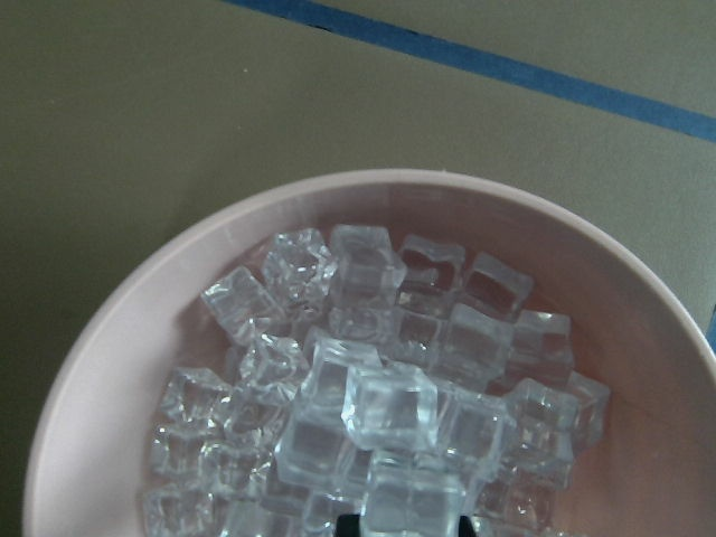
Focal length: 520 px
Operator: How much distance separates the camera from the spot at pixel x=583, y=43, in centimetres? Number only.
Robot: 22.7
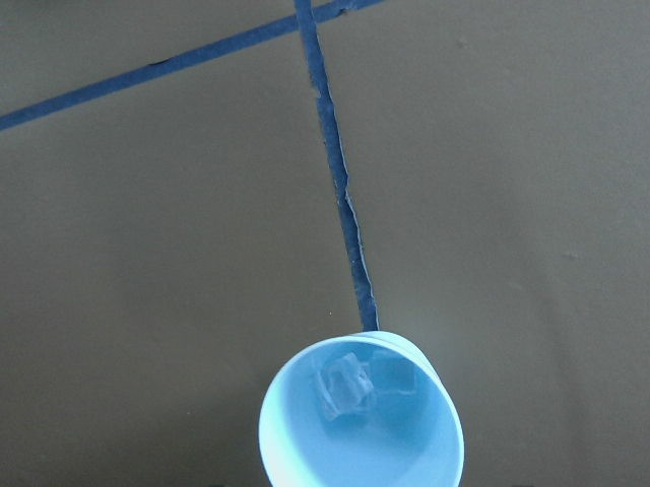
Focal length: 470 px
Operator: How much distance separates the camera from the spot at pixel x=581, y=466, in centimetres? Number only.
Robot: 23.1
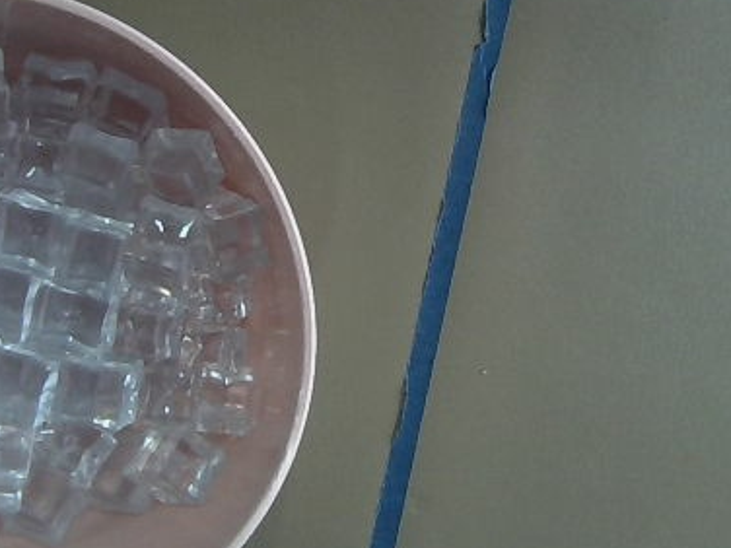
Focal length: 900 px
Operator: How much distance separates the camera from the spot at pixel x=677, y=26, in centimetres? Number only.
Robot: 34.0
